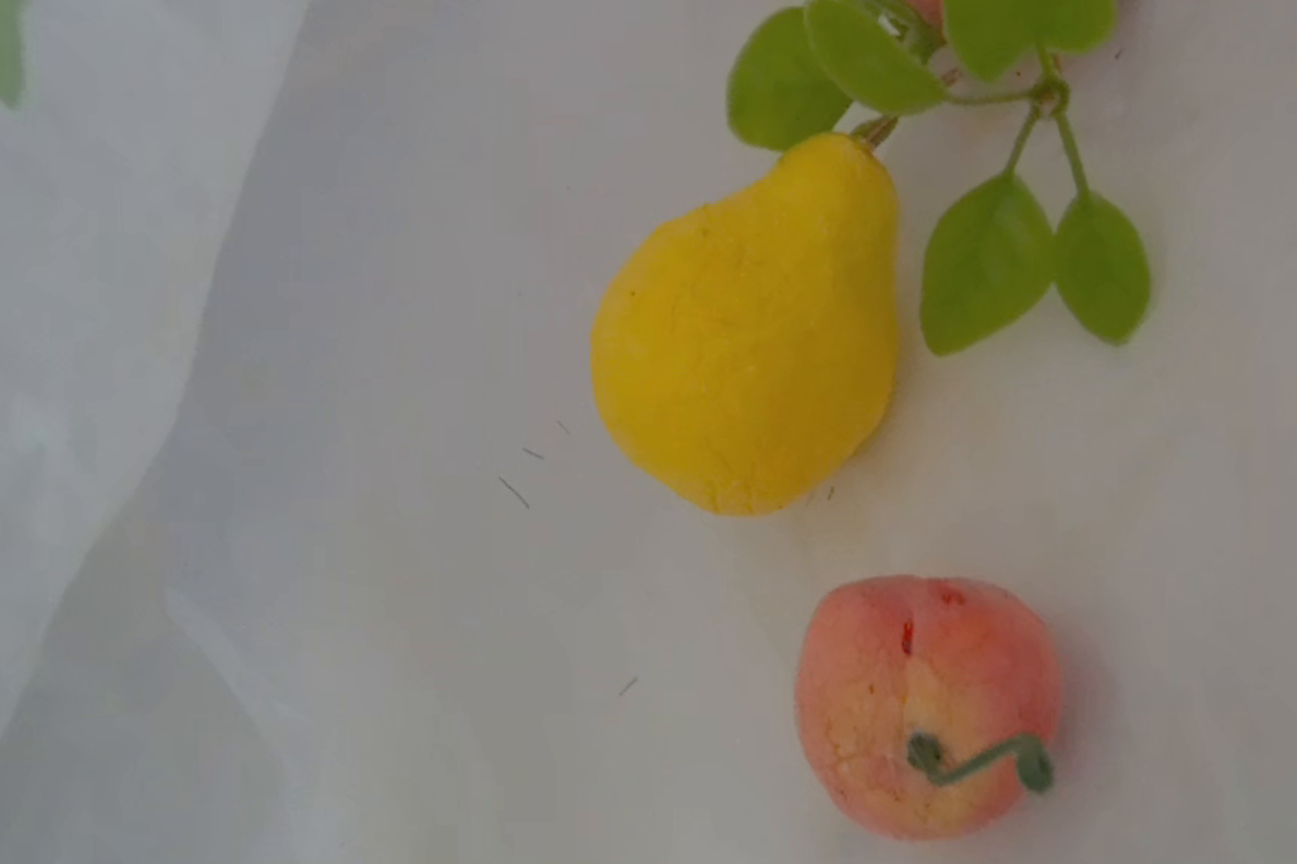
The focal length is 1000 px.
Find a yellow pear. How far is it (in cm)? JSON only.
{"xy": [745, 332], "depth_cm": 18.1}
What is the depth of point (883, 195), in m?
0.190
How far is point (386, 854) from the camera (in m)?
0.263
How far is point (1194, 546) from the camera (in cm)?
15.3
